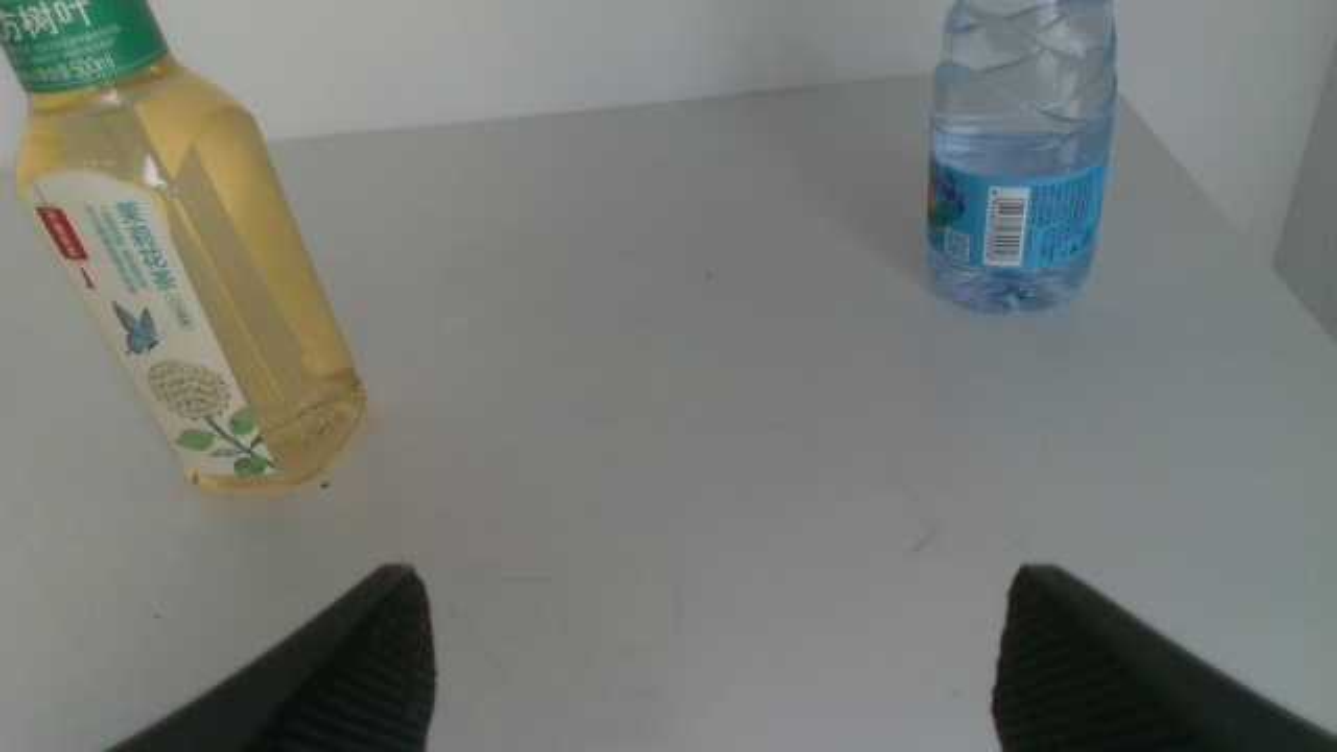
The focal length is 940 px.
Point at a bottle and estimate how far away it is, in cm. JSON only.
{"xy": [147, 180], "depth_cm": 27.3}
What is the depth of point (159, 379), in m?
0.312
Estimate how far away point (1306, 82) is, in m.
0.571
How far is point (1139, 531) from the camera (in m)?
0.288
